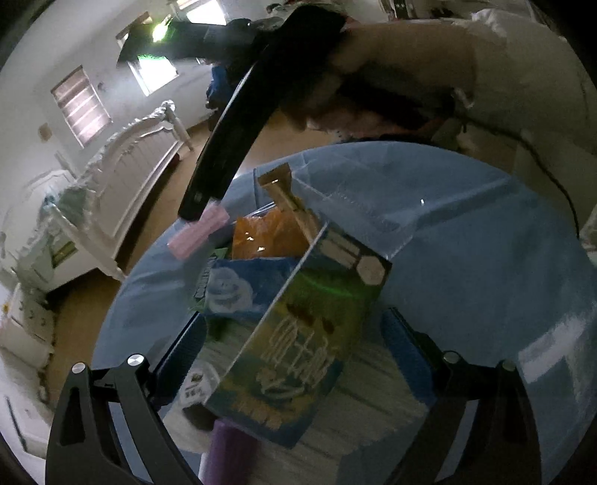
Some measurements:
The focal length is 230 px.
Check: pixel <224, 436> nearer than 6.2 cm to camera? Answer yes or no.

No.

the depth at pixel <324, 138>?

149.3 cm.

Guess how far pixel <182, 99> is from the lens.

261.0 cm.

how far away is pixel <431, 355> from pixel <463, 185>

18.3 cm.

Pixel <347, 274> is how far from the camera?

10.9 cm.

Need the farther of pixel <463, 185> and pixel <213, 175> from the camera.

Pixel <463, 185>.

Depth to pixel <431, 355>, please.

7.0 cm.

